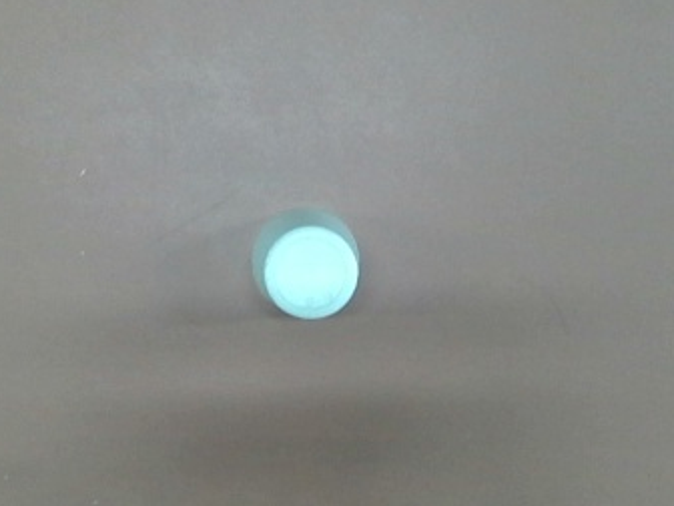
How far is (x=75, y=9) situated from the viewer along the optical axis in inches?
20.51

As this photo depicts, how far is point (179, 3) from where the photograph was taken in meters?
0.53

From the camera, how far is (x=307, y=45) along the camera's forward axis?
0.54 meters

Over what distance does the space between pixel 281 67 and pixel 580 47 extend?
0.20 metres

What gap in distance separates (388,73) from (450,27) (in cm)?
5.2

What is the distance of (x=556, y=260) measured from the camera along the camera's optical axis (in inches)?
22.11

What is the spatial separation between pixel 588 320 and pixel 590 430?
78 mm

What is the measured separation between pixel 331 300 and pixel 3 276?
0.802 feet

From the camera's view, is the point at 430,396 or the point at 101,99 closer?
the point at 101,99

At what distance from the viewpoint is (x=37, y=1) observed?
0.52 m

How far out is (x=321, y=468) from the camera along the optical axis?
558 mm

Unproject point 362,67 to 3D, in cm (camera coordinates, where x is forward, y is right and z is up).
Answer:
(54.1, 1.6, 12.8)

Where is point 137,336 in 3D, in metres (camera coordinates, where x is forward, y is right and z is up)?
(0.540, -0.142, -0.059)

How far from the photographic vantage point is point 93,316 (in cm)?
53.7

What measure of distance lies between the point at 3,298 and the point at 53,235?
0.06 metres

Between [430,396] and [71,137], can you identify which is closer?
[71,137]

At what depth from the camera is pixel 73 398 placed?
0.54 meters

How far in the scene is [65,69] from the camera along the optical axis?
1.717ft

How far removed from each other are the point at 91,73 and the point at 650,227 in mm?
402

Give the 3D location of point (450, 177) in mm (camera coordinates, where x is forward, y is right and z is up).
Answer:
(551, 77, 52)
